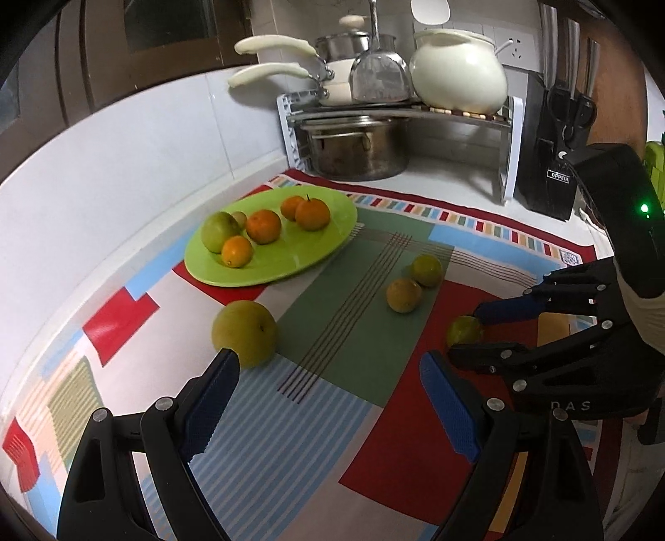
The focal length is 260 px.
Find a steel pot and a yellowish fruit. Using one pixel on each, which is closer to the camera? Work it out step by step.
Steel pot: at (349, 149), depth: about 37.3 cm
Yellowish fruit: at (243, 327), depth: about 15.8 cm
Depths: 15.8 < 37.3
Closer to the camera: yellowish fruit
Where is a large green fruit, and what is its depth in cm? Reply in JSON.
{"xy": [220, 226], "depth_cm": 26.9}
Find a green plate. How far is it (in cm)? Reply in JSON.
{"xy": [296, 250], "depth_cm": 27.5}
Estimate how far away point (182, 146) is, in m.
0.291
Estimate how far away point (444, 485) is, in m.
0.101
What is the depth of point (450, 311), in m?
0.193
